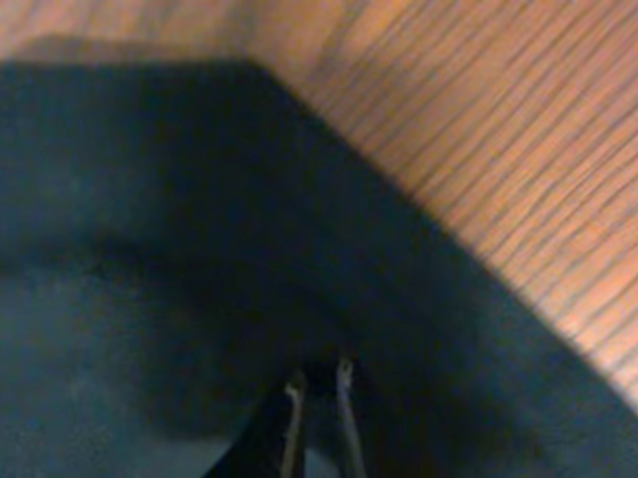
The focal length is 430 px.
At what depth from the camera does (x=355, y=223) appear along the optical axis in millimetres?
102

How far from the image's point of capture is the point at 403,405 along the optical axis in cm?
10.3

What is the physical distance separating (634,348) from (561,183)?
40 mm

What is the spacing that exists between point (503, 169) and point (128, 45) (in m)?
0.097

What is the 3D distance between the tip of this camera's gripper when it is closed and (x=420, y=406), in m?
0.026

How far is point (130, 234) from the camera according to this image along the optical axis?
109 mm

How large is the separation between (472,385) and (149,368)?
0.263ft

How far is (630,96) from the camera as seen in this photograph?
0.093 metres

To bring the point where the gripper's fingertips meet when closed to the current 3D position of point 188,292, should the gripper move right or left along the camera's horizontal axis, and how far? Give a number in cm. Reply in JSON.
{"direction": "left", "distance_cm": 3.2}

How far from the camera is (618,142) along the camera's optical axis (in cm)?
9.4

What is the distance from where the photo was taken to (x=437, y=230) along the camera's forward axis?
10.0cm

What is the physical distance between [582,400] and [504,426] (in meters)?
0.018

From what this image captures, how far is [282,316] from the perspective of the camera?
105 mm

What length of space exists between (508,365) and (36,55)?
143 mm

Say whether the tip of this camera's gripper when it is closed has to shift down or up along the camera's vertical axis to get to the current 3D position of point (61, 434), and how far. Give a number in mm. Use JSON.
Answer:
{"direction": "down", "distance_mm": 19}

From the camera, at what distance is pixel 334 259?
103mm

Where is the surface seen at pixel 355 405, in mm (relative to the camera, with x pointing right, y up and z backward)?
(6, -28, -71)

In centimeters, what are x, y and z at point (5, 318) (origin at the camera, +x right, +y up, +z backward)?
(-8.5, -2.1, -11.6)

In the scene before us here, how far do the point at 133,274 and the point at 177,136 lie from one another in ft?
0.120

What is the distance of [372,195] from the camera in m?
0.101

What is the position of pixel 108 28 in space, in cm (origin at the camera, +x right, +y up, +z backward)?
(-5.4, 5.4, -11.0)

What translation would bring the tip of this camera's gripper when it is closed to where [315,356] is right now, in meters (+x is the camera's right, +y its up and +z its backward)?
(0.000, 0.006, -0.010)
